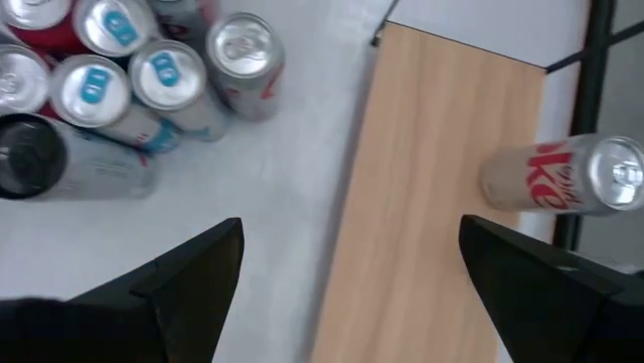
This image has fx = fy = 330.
### Does the Diet Coke can at (61, 162) appear to the right of the jaws?
No

### To bring the plain silver can at (171, 86) to the Diet Coke can at (61, 162), should the robot move it toward the left or the right side of the image?
Left

### When the plain silver can at (171, 86) is moved to the Diet Coke can at (61, 162), is the motion up or down in the image?
Down

